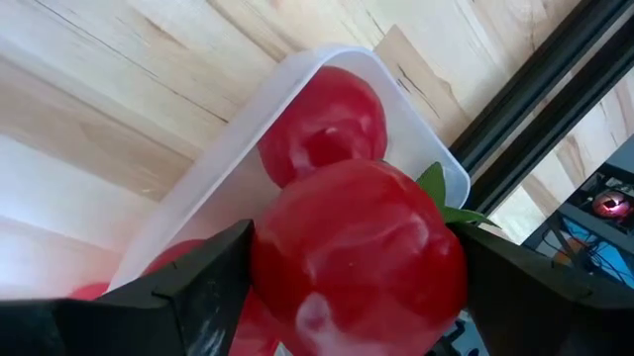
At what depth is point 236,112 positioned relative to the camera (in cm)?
18.6

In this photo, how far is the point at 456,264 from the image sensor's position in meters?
0.086

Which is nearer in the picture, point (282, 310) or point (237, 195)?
point (282, 310)

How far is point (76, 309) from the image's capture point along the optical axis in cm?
3.8

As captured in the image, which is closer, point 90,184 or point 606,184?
point 90,184

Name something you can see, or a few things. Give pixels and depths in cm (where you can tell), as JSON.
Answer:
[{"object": "tomato", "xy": [359, 259], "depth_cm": 7.8}, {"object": "clear bin", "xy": [213, 193]}]

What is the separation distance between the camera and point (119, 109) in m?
0.164

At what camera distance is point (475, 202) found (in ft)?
0.945

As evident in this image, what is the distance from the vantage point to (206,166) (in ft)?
0.579

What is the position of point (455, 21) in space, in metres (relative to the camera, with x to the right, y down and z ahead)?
(0.088, -0.104, 0.209)

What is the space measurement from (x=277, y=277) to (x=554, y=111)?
293 mm

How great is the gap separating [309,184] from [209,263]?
34 millimetres

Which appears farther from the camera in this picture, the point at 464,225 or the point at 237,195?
the point at 237,195

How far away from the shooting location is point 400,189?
86mm

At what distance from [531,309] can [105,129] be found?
0.193 metres

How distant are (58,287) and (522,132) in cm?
36.2

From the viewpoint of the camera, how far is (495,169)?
0.931 ft

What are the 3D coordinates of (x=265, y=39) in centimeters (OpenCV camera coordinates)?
(-2.9, -7.6, 17.3)
